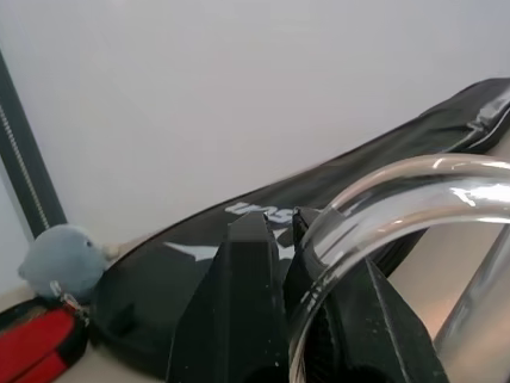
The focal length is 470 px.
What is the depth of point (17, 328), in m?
0.37
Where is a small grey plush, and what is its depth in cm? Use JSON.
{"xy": [62, 259], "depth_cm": 40.5}
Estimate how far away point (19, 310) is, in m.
0.40
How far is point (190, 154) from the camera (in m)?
0.78
